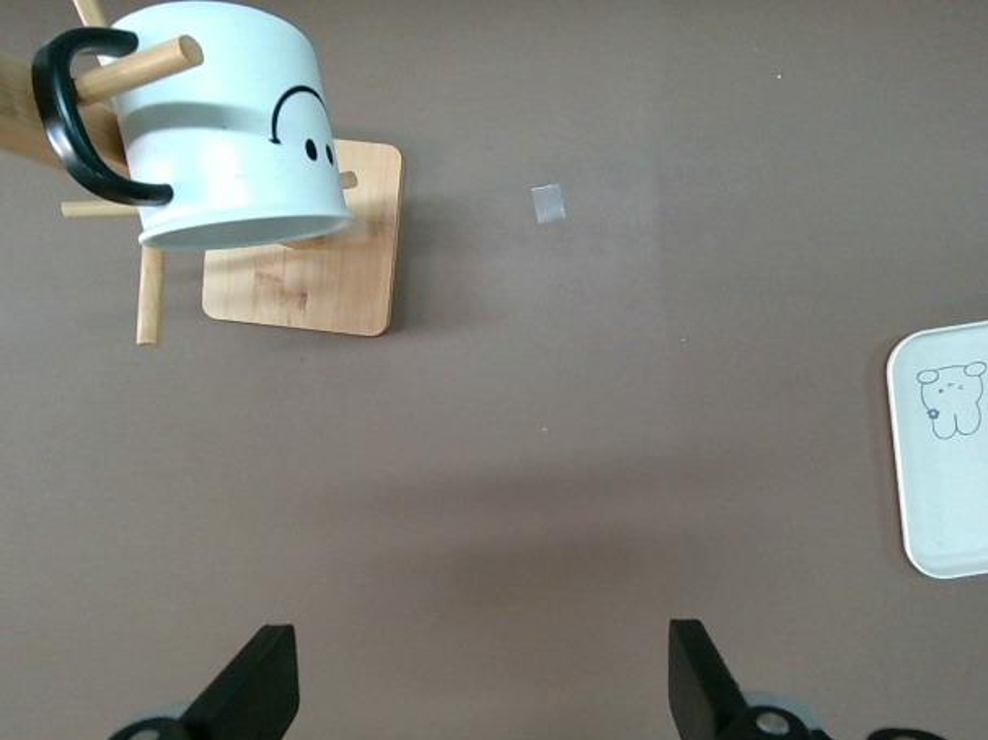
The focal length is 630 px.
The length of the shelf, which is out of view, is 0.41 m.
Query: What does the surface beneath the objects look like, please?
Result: A plain greyish-brown surface
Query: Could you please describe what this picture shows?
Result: A pale mug with a black handle and a simple face drawn on it hangs from a wooden rack, with a white tray bearing a cartoon animal at the right and two dark gripper fingers at the bottom edge.
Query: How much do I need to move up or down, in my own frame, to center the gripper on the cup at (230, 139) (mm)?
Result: Up by 159 millimeters.
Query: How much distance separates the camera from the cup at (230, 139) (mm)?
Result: 255 millimeters.
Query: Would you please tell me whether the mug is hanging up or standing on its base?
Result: The mug is hanging up by its handle.
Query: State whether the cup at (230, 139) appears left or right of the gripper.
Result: Left.
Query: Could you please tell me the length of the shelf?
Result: The shelf is 0.41 m long.
